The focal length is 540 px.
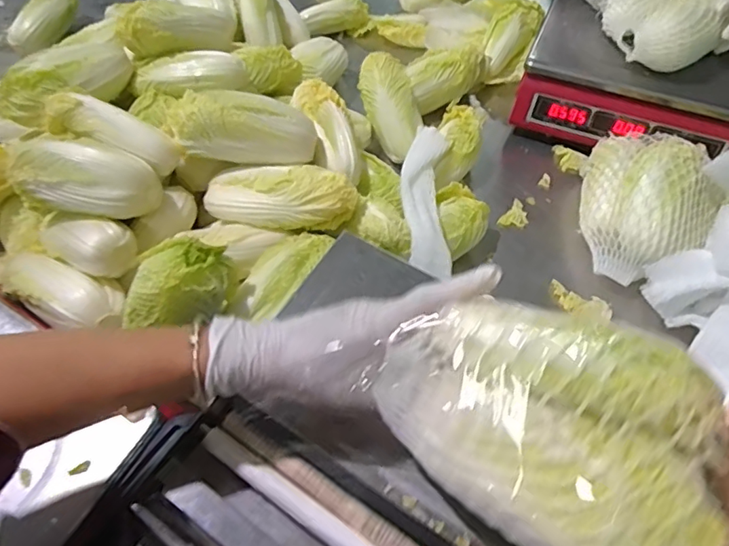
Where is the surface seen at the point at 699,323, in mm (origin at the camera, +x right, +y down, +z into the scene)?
(346, 48, 595)

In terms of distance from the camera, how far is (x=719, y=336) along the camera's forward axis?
0.561 meters

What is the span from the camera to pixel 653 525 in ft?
0.907

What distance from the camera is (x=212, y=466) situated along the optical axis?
0.399m

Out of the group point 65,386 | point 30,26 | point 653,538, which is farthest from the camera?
point 30,26

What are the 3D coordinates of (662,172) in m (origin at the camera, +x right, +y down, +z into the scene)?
(0.329, -0.115, 0.612)

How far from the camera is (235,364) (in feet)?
1.116

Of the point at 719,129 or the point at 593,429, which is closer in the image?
the point at 593,429

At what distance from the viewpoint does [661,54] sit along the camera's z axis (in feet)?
2.215

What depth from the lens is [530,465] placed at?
30.5 centimetres

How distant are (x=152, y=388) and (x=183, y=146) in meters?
0.319

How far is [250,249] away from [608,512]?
393 mm

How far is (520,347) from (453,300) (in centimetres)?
4.9

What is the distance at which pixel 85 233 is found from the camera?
21.07 inches

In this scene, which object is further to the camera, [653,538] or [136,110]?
[136,110]

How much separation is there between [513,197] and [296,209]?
0.323 metres

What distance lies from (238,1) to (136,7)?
0.629 feet

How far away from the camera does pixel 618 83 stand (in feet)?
2.396

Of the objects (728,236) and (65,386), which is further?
(728,236)

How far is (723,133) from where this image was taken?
69.4cm

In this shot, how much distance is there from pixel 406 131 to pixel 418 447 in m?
0.490

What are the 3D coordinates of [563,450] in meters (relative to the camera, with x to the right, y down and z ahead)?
(0.102, 0.090, 0.300)

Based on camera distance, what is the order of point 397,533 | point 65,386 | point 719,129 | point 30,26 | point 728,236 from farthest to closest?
point 30,26, point 719,129, point 728,236, point 397,533, point 65,386
